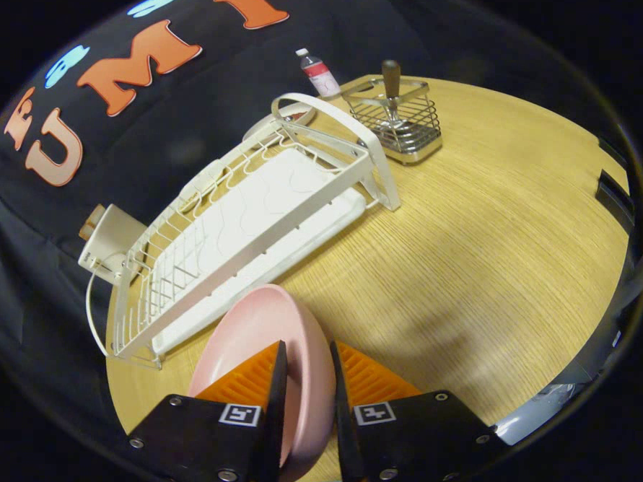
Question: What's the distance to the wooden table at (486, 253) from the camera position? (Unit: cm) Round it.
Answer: 16

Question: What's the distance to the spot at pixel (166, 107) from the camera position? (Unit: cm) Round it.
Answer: 45

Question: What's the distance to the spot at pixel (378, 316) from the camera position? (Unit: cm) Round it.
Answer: 17

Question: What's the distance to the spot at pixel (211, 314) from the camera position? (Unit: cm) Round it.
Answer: 23

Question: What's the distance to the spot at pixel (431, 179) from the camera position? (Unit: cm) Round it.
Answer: 23

